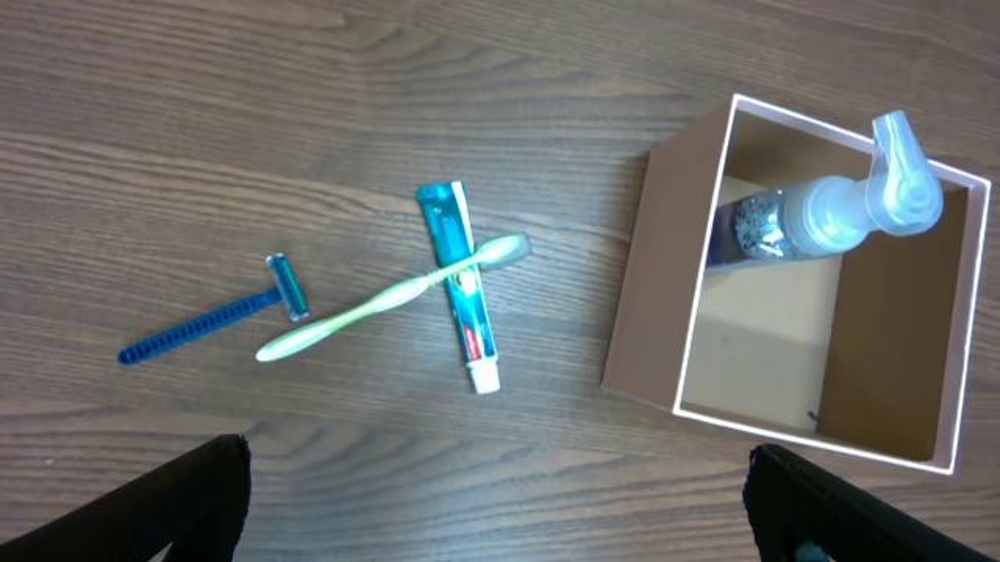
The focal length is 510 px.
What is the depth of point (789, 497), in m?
0.082
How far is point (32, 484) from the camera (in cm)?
29.9
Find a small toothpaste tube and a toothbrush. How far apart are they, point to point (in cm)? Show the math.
Small toothpaste tube: at (442, 195), depth ≈ 35.1 cm
Toothbrush: at (505, 248), depth ≈ 34.2 cm
Offset in the image plane ≈ 5.7 cm
Depth offset = 35.1 - 34.2 = 0.9 cm
Distance = sqrt(offset in the image plane^2 + depth offset^2) = sqrt(5.7^2 + 0.9^2) = 5.8 cm
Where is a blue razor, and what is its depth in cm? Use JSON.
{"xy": [144, 350], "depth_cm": 31.0}
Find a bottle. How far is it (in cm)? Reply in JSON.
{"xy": [803, 220], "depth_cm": 26.1}
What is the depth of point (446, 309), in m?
0.352
